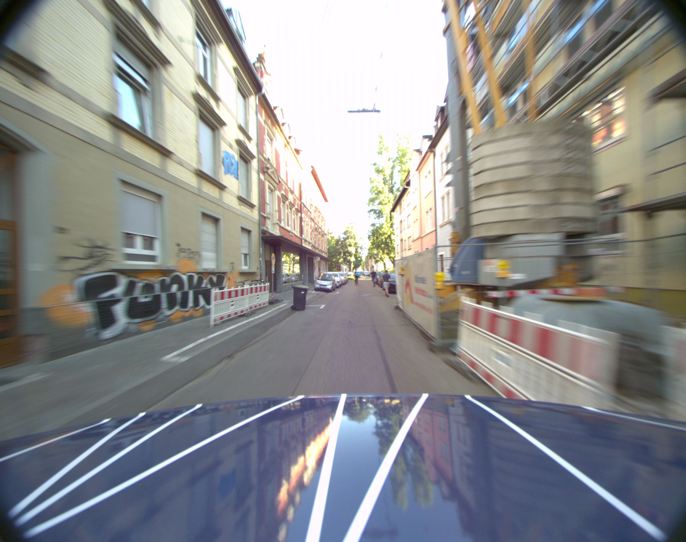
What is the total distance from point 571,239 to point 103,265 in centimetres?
972

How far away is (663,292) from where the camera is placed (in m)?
5.02

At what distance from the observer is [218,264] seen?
386 inches

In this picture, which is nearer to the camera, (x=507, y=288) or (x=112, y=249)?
(x=507, y=288)

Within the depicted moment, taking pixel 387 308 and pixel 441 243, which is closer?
pixel 387 308

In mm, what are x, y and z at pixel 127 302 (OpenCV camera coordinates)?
(-5226, 693, 5808)

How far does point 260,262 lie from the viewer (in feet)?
44.8

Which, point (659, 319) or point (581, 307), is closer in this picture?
point (581, 307)

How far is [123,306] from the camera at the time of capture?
5583mm

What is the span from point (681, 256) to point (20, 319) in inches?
481

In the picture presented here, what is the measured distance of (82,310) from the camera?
15.9ft

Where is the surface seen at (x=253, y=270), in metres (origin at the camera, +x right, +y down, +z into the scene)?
(-4.84, -0.16, 12.80)

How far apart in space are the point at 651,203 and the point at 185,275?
40.0 feet

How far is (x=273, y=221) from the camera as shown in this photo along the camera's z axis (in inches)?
642

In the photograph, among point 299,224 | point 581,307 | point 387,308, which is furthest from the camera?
point 299,224

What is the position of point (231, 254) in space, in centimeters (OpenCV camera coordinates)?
(-499, -84, 1069)

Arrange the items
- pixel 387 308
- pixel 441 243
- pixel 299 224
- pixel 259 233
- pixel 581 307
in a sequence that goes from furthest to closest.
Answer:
pixel 299 224
pixel 441 243
pixel 259 233
pixel 387 308
pixel 581 307

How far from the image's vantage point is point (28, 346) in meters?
4.11

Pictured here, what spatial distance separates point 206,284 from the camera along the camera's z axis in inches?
349

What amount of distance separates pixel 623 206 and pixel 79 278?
480 inches

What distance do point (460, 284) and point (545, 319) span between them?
3088mm

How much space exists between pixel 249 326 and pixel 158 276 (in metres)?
2.84

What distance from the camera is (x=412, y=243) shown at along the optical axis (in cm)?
2899
